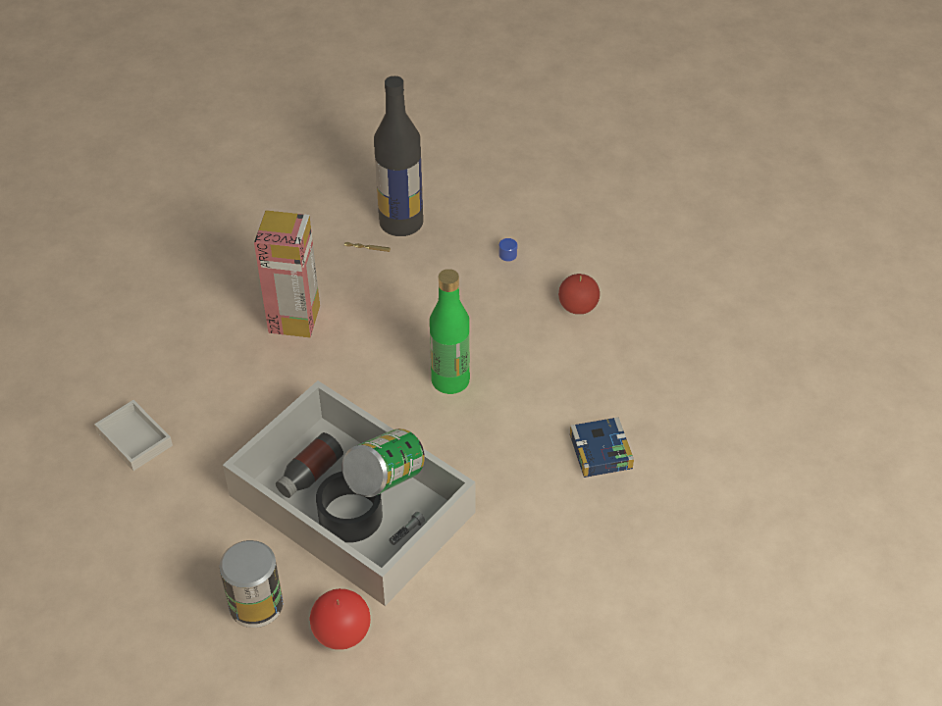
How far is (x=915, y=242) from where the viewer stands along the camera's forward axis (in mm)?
2484

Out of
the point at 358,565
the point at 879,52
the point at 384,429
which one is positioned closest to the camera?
the point at 358,565

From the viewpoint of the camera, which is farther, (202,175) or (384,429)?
(202,175)

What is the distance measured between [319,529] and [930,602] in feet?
2.783

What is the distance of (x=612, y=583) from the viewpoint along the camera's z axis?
6.703ft

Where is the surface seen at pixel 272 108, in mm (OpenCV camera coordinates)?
(-368, -453, 2717)

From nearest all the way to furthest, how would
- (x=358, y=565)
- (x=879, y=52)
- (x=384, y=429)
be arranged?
(x=358, y=565)
(x=384, y=429)
(x=879, y=52)

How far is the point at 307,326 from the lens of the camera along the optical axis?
7.619 feet

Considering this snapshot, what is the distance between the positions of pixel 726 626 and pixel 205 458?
79.7 cm

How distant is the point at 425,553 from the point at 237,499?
0.969 ft

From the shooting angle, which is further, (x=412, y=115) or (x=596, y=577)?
(x=412, y=115)

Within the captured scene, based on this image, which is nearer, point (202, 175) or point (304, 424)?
point (304, 424)

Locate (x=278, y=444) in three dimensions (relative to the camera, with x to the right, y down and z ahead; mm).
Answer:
(-285, 135, 2165)

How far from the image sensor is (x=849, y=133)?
2668 mm

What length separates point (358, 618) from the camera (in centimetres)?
193.5

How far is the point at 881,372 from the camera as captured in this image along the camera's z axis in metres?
2.296

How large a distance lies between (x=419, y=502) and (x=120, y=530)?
43.0cm

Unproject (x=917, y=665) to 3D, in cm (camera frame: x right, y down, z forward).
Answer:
(59.7, 41.7, 195.9)

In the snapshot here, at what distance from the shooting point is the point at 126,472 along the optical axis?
85.46 inches

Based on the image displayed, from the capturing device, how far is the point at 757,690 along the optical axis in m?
1.935

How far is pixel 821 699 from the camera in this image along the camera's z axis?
192.7cm

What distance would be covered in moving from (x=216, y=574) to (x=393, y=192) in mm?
718

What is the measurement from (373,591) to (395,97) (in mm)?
782
